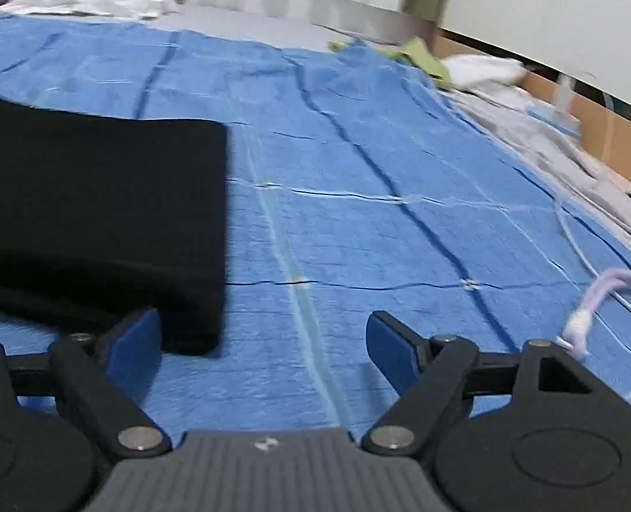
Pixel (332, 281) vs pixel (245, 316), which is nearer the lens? pixel (245, 316)
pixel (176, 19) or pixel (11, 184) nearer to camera pixel (11, 184)
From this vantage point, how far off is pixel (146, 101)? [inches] approximately 15.7 in
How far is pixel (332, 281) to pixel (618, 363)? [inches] approximately 7.3 in
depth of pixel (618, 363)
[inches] approximately 8.2 in
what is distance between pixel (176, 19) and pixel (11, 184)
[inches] approximately 42.6 in
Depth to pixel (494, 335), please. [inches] approximately 8.5 in
